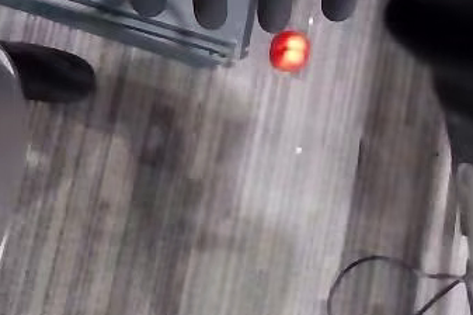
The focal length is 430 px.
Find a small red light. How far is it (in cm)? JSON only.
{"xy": [285, 51], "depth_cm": 61.9}
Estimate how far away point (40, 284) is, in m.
0.54
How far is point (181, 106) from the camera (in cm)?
60.5
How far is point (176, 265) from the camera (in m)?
0.60
